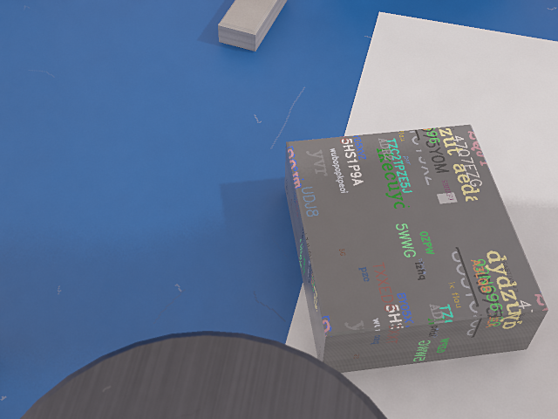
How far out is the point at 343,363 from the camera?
0.830 feet

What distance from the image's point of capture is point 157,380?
117 millimetres

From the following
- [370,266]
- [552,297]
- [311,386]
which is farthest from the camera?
[552,297]

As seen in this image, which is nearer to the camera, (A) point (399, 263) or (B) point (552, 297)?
(A) point (399, 263)

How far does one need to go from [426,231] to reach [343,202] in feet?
0.10

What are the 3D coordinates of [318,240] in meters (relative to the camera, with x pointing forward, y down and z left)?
(0.259, 0.010, -0.013)

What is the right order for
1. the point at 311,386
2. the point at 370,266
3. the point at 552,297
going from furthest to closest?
the point at 552,297 → the point at 370,266 → the point at 311,386

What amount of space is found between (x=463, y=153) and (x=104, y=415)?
0.665ft

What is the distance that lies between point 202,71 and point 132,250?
103mm

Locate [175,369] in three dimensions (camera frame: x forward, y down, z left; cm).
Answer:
(11.8, 2.5, 1.6)

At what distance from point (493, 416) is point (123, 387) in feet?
0.55

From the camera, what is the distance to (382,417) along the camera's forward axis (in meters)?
0.12

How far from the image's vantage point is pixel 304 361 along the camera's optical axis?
0.391ft

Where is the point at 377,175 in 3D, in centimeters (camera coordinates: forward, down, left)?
(27.8, -1.2, -3.5)

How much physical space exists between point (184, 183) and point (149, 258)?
0.04 meters

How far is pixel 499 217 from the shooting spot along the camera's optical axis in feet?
0.87

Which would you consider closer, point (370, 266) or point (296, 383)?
point (296, 383)

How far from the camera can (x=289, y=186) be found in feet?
0.95

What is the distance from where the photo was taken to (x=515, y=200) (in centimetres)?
30.7

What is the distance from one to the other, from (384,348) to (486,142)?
120mm

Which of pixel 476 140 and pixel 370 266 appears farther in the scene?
pixel 476 140

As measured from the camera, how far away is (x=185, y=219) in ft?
0.98

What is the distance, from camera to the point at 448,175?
278 mm
